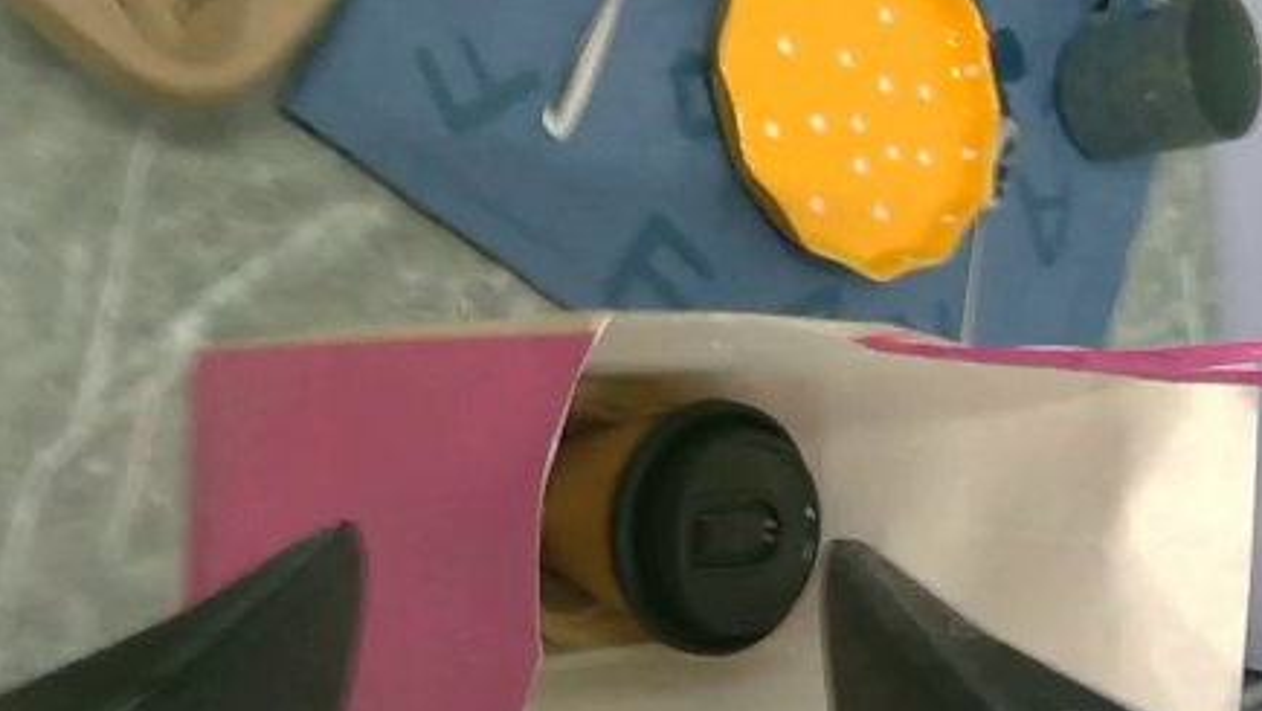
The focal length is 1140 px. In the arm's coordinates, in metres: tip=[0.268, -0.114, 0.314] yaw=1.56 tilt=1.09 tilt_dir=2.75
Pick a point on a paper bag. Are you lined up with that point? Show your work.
Paper bag: pixel (1048, 518)
Where the gripper would land, going straight down: (120, 530)
Offset right in the image: about 0.224 m
Offset up in the image: about 0.007 m
Image right, in the arm's axes = (cos(yaw), sin(yaw)) = (cos(1.56), sin(1.56)) = (0.011, 1.000)
Image up, in the arm's axes = (-sin(yaw), cos(yaw)) = (-1.000, 0.011)
Move = offset right * image right + offset up * image up = 0.224 * (0.011, 1.000) + 0.007 * (-1.000, 0.011) = (-0.005, 0.224) m
Target = tip + move = (0.268, -0.114) + (-0.005, 0.224) = (0.263, 0.110) m
Distance to move = sqrt((-0.005)^2 + 0.224^2) = 0.224 m
Lined up (within 0.02 m)? 0.224 >= 0.02, so no
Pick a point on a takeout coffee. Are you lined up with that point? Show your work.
Takeout coffee: pixel (680, 518)
Where the gripper would land, going straight down: (120, 530)
Offset right in the image: about 0.150 m
Offset up in the image: about 0.007 m
Image right, in the arm's axes = (cos(yaw), sin(yaw)) = (cos(1.56), sin(1.56)) = (0.011, 1.000)
Image up, in the arm's axes = (-sin(yaw), cos(yaw)) = (-1.000, 0.011)
Move = offset right * image right + offset up * image up = 0.150 * (0.011, 1.000) + 0.007 * (-1.000, 0.011) = (-0.005, 0.150) m
Target = tip + move = (0.268, -0.114) + (-0.005, 0.150) = (0.263, 0.036) m
Distance to move = sqrt((-0.005)^2 + 0.150^2) = 0.150 m
Lined up (within 0.02 m)? 0.150 >= 0.02, so no
